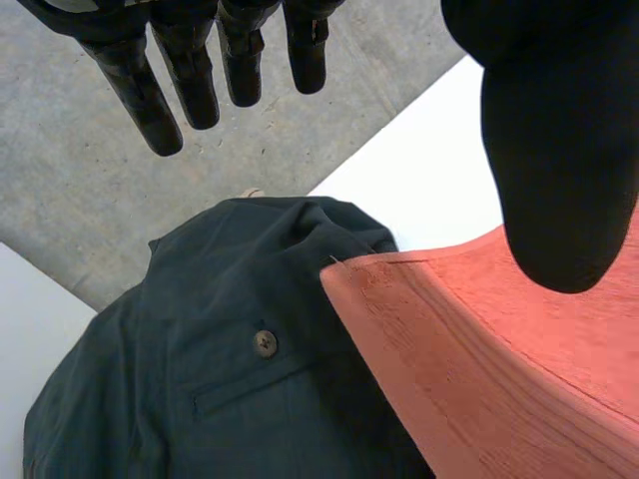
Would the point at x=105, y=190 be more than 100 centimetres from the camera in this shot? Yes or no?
No.

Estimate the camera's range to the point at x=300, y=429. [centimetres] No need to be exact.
21 centimetres.

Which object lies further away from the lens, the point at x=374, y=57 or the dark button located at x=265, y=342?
The point at x=374, y=57.

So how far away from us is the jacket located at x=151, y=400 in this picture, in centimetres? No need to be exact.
24 centimetres.

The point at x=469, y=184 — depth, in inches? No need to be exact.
14 inches.

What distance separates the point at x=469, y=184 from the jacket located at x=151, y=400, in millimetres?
308 millimetres.

